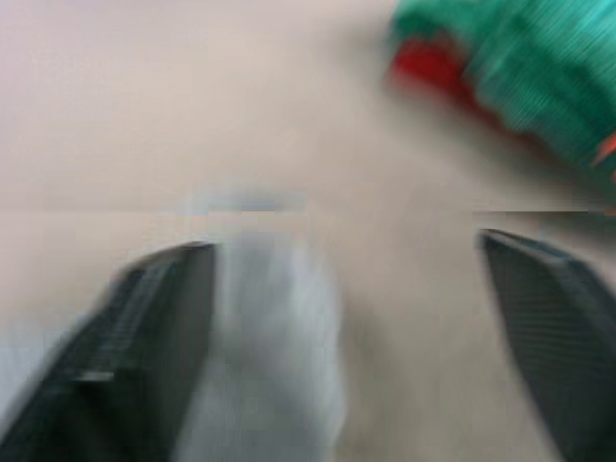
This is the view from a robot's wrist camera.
**Depth of pixel (x=512, y=353) from the viewer? Tell me briefly.**
The camera is separated from pixel (x=512, y=353) by 8.5cm.

**Depth of pixel (x=130, y=363) from the viewer? Tell me briefly.**
The camera is separated from pixel (x=130, y=363) by 5.6cm.

**Depth of pixel (x=572, y=297) from the viewer? Tell me briefly.**
The camera is separated from pixel (x=572, y=297) by 6.7cm.

**Depth of pixel (x=519, y=240) from the viewer? Tell me briefly.**
The camera is separated from pixel (x=519, y=240) by 8.8cm.

